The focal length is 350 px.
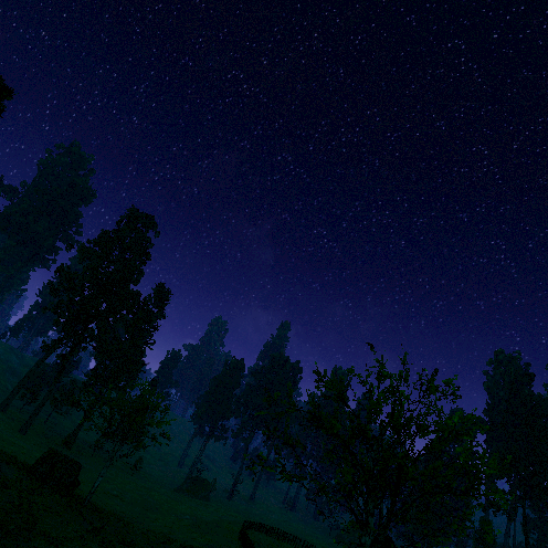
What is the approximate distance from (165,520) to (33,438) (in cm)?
2516

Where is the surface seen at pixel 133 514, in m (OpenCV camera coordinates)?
(-14.85, 25.78, 37.04)

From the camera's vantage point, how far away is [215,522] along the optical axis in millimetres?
42933

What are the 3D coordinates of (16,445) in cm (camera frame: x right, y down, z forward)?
(-2452, 1668, 3491)

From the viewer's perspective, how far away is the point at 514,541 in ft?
219

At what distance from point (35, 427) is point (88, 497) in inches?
1740

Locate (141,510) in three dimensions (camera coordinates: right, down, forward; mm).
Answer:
(-15289, 27952, 40659)

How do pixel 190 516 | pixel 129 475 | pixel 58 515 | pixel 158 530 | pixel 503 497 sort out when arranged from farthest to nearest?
pixel 129 475 > pixel 190 516 > pixel 158 530 > pixel 58 515 > pixel 503 497

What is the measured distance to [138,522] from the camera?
33762 millimetres

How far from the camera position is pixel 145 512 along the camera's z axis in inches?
1606

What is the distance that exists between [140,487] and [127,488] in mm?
6092

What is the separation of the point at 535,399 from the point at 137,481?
251ft

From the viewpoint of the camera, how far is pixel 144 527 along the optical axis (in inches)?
1268

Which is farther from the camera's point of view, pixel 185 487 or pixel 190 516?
pixel 185 487

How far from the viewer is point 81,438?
71.7 meters

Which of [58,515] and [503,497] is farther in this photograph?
[58,515]

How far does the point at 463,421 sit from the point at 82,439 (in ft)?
255

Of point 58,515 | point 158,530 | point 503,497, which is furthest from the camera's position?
point 158,530

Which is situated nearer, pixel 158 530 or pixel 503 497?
pixel 503 497

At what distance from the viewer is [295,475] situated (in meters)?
16.3

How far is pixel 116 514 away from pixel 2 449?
1126 centimetres

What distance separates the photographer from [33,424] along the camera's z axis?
208ft

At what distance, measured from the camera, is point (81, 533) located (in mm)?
23114
